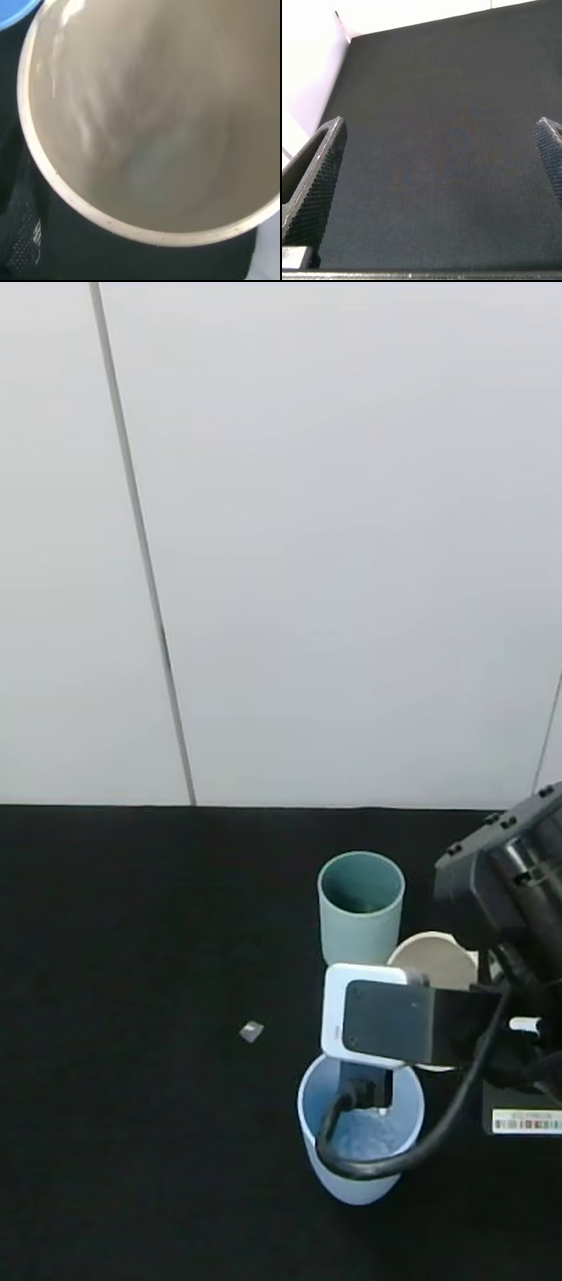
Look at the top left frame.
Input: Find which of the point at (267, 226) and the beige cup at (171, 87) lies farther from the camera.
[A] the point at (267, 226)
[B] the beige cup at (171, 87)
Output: A
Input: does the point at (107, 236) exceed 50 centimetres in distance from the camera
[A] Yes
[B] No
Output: B
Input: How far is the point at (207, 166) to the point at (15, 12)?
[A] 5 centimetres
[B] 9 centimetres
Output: B
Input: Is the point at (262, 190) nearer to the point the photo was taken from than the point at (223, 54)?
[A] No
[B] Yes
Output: B
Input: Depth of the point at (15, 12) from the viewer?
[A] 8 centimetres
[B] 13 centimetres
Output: B
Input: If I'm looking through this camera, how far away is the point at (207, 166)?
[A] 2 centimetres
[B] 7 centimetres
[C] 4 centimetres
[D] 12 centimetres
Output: D
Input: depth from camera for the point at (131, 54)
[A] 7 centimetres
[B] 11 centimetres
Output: B
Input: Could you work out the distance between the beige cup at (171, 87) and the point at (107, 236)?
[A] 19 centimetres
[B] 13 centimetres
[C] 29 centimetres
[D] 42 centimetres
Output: C
